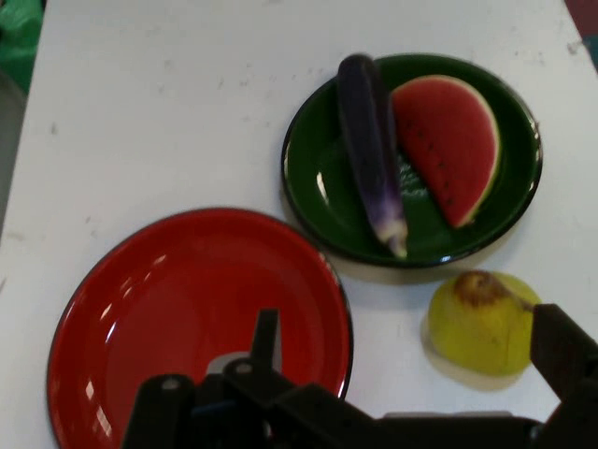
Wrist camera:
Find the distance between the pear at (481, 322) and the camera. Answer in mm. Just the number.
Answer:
371
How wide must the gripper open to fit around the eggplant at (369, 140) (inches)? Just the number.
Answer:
1.7
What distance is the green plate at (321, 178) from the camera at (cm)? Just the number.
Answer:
53.1
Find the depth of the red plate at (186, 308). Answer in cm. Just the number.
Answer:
49.1
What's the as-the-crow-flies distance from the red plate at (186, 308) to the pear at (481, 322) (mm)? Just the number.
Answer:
248
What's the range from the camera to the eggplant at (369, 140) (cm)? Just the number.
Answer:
49.3
